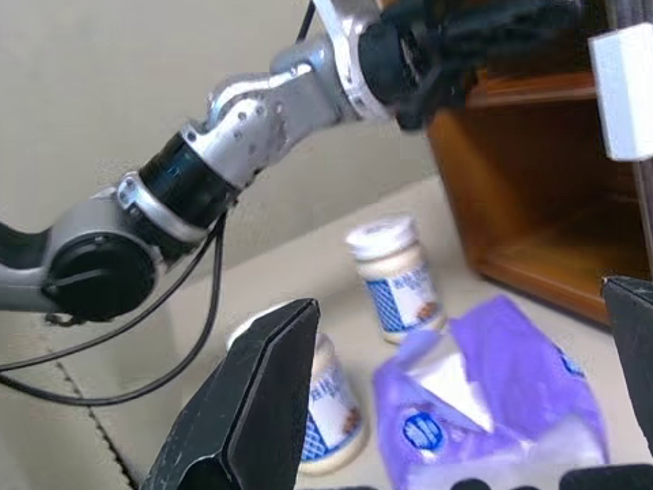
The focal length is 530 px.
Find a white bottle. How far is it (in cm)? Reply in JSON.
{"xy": [387, 248], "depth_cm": 40.0}
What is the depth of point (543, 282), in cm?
40.8
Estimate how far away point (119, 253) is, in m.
0.320
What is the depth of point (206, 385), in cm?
7.7
